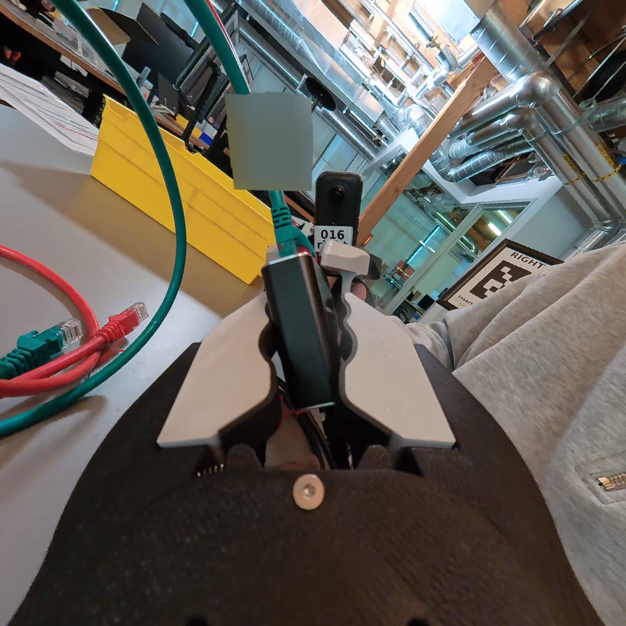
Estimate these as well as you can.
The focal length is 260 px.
1. Which is nearer to the camera, would you say: point <255, 416> or the desk seen at <101, 264>?
Point <255, 416>
2. So how far is the desk seen at <101, 264> from the black switch seen at <298, 335>? In millimetres, please. No need to be exact.
235 mm
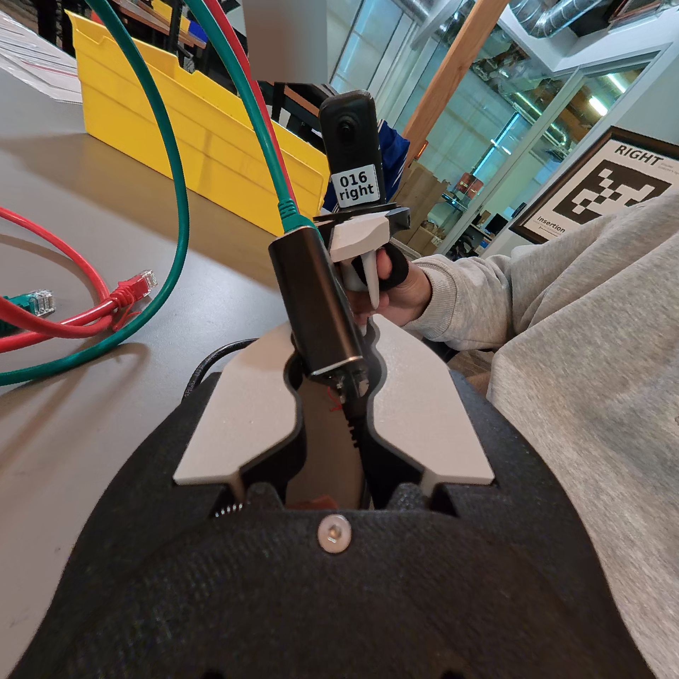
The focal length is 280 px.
3. Which is nearer to the camera, would you say: the grey table seen at <110, 422> or point <361, 387>?
Point <361, 387>
4. So how far is the grey table seen at <110, 422> from the green plug seen at <38, 302>? In millimetres, please. No need to be exact.
79 mm
